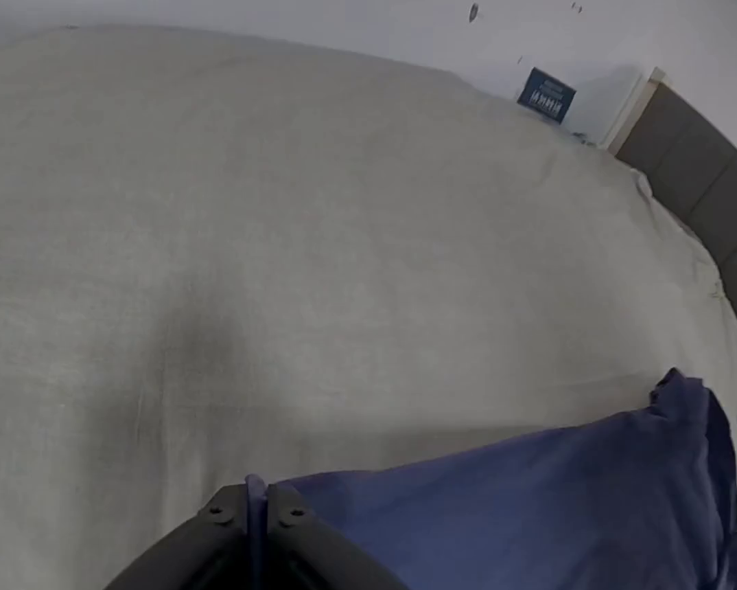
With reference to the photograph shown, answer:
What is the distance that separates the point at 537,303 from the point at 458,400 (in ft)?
0.517

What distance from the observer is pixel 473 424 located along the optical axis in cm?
24.6

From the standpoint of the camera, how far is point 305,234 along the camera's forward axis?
28.8 cm

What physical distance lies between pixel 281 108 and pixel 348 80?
217 millimetres

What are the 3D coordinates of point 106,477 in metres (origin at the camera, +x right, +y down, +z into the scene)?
(-0.120, 0.088, 0.140)

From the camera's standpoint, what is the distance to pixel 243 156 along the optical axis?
32.6 cm

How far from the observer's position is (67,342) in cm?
16.8

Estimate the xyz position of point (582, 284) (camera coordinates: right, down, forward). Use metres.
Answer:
(0.252, -0.016, 0.422)

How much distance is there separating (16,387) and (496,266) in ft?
1.260

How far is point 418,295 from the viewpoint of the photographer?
0.967 ft

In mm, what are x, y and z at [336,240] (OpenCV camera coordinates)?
(-24, -42, 297)

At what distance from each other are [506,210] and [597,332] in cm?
17.1

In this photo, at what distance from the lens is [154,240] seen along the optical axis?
0.231 m

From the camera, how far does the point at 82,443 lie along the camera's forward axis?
0.470 feet

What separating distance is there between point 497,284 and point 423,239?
78 mm

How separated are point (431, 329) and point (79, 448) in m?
0.235

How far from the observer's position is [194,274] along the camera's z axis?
0.228 meters

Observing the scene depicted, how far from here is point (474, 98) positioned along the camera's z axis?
2.542 ft

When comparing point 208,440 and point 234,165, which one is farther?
point 234,165

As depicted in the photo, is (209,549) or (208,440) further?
(208,440)

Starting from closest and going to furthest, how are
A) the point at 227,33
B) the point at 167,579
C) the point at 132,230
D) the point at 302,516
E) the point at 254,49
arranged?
the point at 167,579 → the point at 302,516 → the point at 132,230 → the point at 254,49 → the point at 227,33

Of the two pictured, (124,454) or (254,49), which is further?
(254,49)

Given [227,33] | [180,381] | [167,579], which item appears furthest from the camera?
[227,33]
